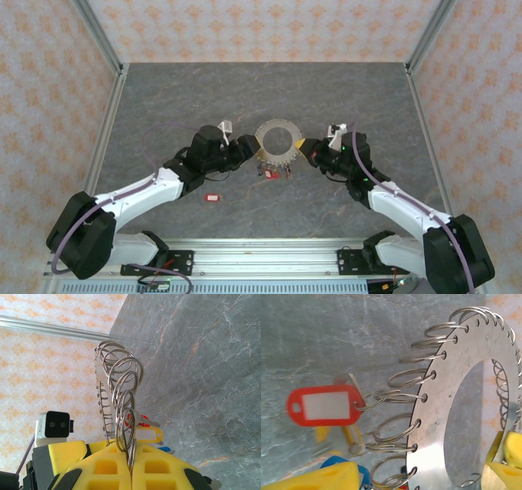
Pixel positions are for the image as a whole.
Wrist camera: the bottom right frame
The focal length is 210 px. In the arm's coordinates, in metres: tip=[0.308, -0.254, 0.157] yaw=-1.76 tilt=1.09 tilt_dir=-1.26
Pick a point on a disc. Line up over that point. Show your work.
Disc: pixel (463, 398)
Going straight down, the gripper lands at: (266, 437)
Offset right in the picture ≈ 0.425 m
Offset up in the picture ≈ 0.013 m
Picture right, in the arm's axes = (cos(yaw), sin(yaw)) = (cos(-1.76), sin(-1.76)) = (-0.188, -0.982)
Picture up, in the arm's axes = (-sin(yaw), cos(yaw)) = (0.982, -0.188)
Move = offset right × picture right + offset up × picture up = 0.425 × (-0.188, -0.982) + 0.013 × (0.982, -0.188) = (-0.067, -0.420) m
New position = tip + move = (0.308, -0.254) + (-0.067, -0.420) = (0.241, -0.674) m
Length of the move = √((-0.067)² + (-0.420)²) = 0.425 m
Lined up before the move (within 0.02 m)? 0.425 ≥ 0.02, so no
